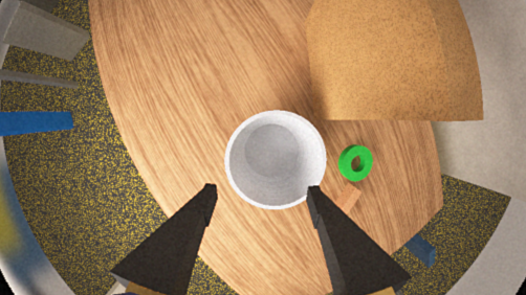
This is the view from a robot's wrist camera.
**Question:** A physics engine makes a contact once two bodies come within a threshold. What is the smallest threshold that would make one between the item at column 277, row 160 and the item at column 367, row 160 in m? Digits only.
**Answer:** 0.07

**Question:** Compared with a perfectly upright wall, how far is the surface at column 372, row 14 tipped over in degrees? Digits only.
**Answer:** 0

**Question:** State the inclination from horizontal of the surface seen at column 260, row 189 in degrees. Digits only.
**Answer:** 81

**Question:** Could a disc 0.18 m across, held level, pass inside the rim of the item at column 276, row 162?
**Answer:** no

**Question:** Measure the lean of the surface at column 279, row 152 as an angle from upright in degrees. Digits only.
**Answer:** 90

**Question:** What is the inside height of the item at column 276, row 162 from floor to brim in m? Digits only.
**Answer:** 0.09

